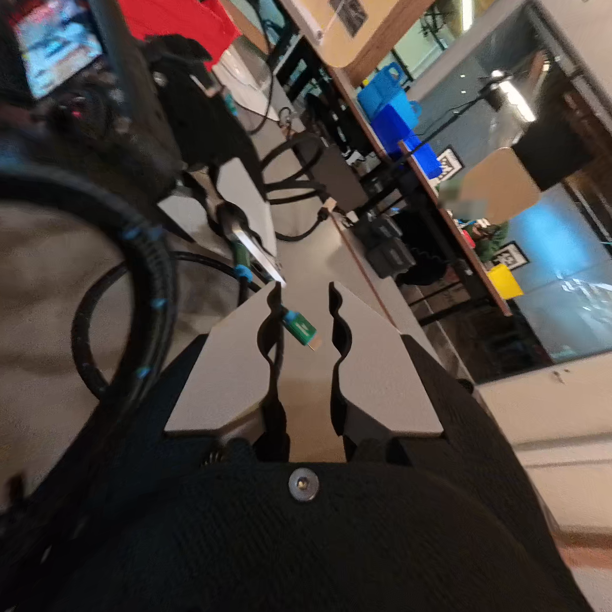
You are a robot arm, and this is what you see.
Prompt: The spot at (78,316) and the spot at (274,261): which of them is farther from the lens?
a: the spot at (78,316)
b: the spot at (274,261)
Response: b

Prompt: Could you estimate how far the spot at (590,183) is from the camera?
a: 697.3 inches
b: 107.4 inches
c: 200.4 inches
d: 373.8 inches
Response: b

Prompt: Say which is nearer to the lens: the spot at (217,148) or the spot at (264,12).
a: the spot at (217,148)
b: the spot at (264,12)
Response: a

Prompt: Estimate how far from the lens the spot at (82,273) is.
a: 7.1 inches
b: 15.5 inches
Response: a

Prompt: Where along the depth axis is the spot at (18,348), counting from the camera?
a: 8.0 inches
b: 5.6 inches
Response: b

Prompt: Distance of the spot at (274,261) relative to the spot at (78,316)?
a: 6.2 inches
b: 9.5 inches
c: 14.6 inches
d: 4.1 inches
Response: a

